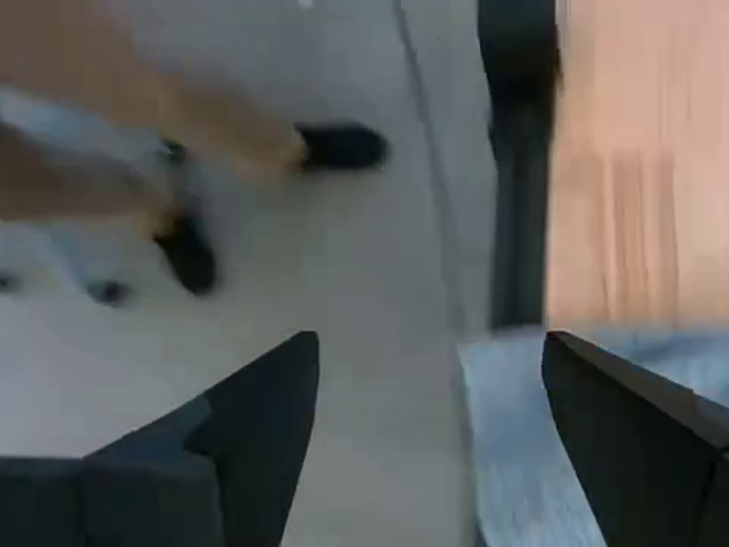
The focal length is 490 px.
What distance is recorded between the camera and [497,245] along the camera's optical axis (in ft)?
0.605

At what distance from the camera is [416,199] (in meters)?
0.199

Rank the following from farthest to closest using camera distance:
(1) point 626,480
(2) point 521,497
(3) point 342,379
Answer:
(3) point 342,379 → (2) point 521,497 → (1) point 626,480

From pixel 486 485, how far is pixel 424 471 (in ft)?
0.112

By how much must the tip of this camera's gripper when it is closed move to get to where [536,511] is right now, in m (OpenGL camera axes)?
(0.037, -0.057, -0.045)

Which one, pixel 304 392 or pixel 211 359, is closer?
pixel 304 392

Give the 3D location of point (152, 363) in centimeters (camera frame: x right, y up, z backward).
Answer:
(-9.7, -4.2, -23.5)

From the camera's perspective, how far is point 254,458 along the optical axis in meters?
0.065

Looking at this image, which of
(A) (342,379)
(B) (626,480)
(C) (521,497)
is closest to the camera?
(B) (626,480)

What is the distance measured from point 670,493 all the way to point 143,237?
234 mm

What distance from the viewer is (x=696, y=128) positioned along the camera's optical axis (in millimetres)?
167

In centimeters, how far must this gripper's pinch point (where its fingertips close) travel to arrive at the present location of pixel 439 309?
8.2

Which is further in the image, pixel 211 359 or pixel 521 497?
pixel 211 359

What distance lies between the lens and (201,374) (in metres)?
0.226

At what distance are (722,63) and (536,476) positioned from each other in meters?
0.158

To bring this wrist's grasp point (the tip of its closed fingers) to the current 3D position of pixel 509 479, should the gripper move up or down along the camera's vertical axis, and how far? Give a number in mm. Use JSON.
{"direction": "down", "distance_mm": 48}

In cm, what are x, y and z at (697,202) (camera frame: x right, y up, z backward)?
(11.7, 2.5, -16.4)

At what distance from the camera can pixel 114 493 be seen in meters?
0.038

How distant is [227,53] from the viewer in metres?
0.238

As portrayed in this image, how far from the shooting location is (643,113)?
0.173 meters

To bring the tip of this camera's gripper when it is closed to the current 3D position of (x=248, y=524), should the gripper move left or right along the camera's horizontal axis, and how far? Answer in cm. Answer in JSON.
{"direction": "left", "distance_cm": 3.3}

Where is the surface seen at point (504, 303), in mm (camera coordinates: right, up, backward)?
(53, -11, -182)

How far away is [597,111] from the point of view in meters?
0.178

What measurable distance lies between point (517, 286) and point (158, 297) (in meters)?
0.163

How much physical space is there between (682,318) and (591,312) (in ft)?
0.098

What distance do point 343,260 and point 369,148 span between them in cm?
4.9
